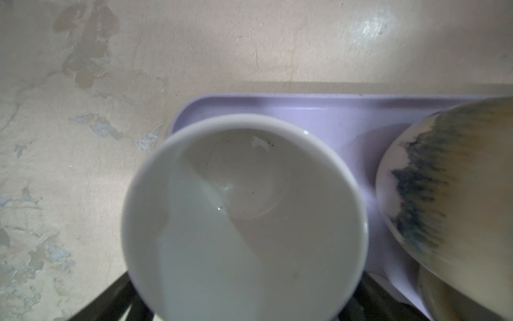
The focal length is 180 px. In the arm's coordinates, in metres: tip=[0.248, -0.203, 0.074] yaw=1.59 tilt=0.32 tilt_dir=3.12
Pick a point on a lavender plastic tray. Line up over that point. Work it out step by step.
Lavender plastic tray: pixel (358, 123)
Going straight down, the gripper lands at: (244, 207)
Gap right in the image ≈ 0.090 m
Gap up in the image ≈ 0.066 m
Image right, in the arm's axes = (cos(yaw), sin(yaw)) = (cos(1.59), sin(1.59)) = (-0.019, 1.000)
Image up, in the arm's axes = (-sin(yaw), cos(yaw)) = (-1.000, -0.019)
Move = gap right × image right + gap up × image up = 0.090 × (-0.019, 1.000) + 0.066 × (-1.000, -0.019) = (-0.068, 0.089) m
Target = tip + move = (0.248, -0.203) + (-0.068, 0.089) = (0.180, -0.114) m
Length of the move = √((-0.068)² + 0.089²) = 0.112 m
Lined up before the move (within 0.02 m)? 0.112 ≥ 0.02, so no
